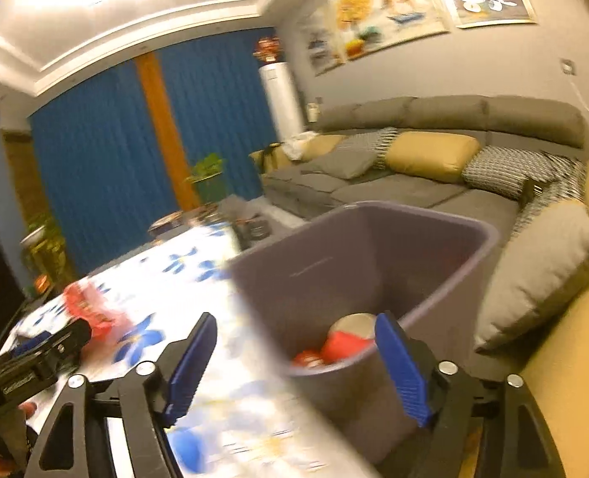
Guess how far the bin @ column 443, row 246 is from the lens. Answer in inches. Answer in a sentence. The bin @ column 443, row 246 appears at a camera distance of 9.8 inches.
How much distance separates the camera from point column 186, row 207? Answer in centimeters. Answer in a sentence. From where the picture was taken, point column 186, row 207 is about 300.7 centimeters away.
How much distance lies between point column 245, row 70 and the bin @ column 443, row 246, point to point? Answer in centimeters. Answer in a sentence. Measured in 3D, the distance from point column 245, row 70 to the bin @ column 443, row 246 is 347.1 centimeters.
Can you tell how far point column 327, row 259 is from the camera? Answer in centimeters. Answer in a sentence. Point column 327, row 259 sits 35.4 centimeters from the camera.
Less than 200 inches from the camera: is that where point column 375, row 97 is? yes
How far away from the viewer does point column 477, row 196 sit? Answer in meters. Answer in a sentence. In camera coordinates, point column 477, row 196 has a depth of 0.969 meters.
